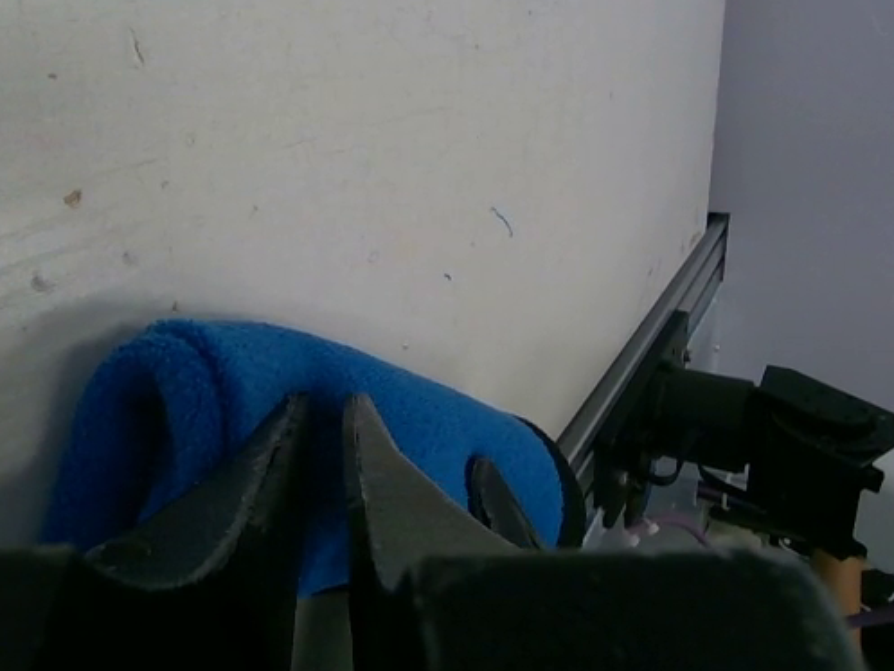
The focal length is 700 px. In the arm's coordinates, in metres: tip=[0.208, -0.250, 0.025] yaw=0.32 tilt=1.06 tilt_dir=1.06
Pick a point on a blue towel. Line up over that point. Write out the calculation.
Blue towel: pixel (222, 373)
Spot straight below the gripper: (325, 404)
Gap right in the picture ~ -0.027 m
Gap up in the picture ~ 0.013 m
Picture right, in the arm's axes = (cos(yaw), sin(yaw)) = (cos(0.32), sin(0.32)) = (0.949, 0.315)
Picture up, in the arm's axes = (-sin(yaw), cos(yaw)) = (-0.315, 0.949)
Move = gap right * picture right + gap up * picture up = -0.027 * (0.949, 0.315) + 0.013 * (-0.315, 0.949) = (-0.030, 0.004) m
Target = tip + move = (0.208, -0.250) + (-0.030, 0.004) = (0.178, -0.246) m
Distance to move = sqrt((-0.030)**2 + 0.004**2) = 0.030 m
Lined up before the move (within 0.02 m)? 0.030 >= 0.02, so no
